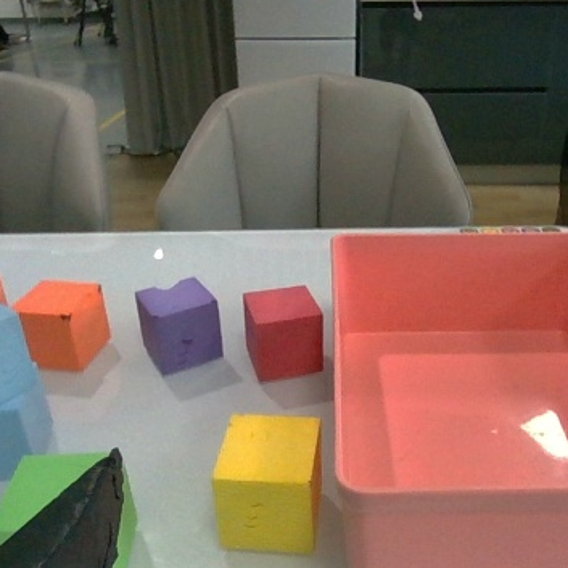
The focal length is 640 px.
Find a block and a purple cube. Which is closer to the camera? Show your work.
Block: at (267, 465), depth ~ 38.7 cm
Purple cube: at (177, 317), depth ~ 55.8 cm
Depths: 38.7 < 55.8
Closer: block
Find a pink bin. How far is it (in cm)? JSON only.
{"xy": [514, 377], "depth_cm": 56.7}
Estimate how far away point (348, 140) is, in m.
1.028
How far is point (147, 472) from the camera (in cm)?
47.6
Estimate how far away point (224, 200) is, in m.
1.008
